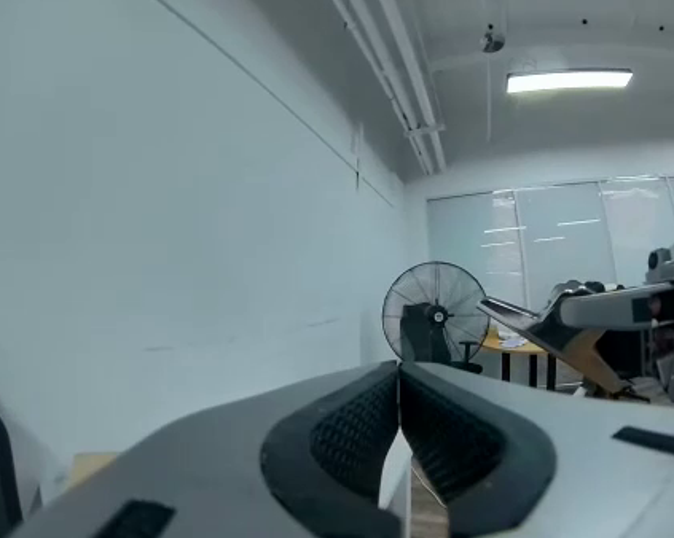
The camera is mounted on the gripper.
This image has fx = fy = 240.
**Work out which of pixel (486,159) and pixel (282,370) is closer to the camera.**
Pixel (282,370)

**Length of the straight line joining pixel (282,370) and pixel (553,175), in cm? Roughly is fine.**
316 centimetres

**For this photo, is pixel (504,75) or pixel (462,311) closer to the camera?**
Pixel (462,311)

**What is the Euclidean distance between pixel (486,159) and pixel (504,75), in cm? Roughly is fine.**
105 centimetres

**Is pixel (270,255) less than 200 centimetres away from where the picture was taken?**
Yes

